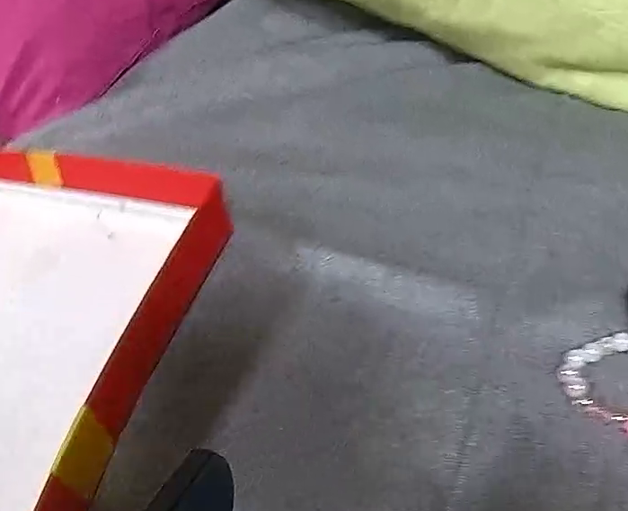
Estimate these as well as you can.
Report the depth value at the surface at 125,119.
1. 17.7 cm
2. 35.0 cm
2. 35.0 cm
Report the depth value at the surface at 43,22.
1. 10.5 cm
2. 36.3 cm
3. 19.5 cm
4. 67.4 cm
2. 36.3 cm
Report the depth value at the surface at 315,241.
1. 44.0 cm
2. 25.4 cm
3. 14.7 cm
2. 25.4 cm
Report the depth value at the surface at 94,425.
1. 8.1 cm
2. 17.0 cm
2. 17.0 cm
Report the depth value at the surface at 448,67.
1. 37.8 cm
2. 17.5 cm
1. 37.8 cm
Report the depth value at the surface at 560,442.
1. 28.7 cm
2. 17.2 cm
2. 17.2 cm
